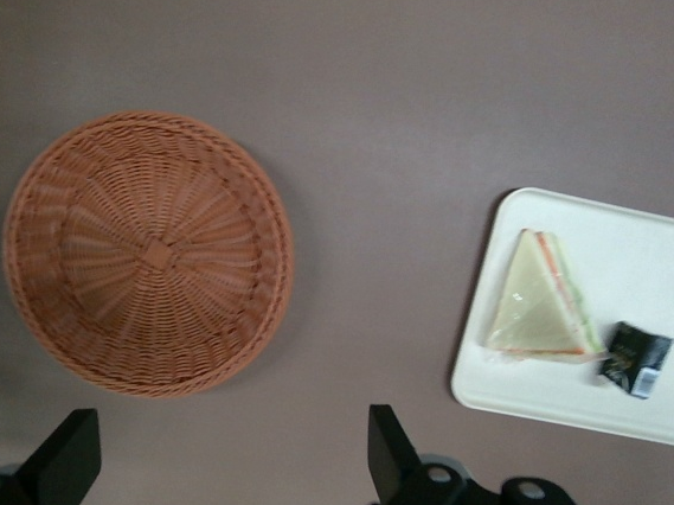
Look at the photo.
Input: For my lab report, what is the width of the basket? I need it in centimetres.
Output: 29.0cm.
Input: Say how far the basket at <148, 251> is from the tray at <620, 247>. I need it in centimetres.
Output: 53.9cm.
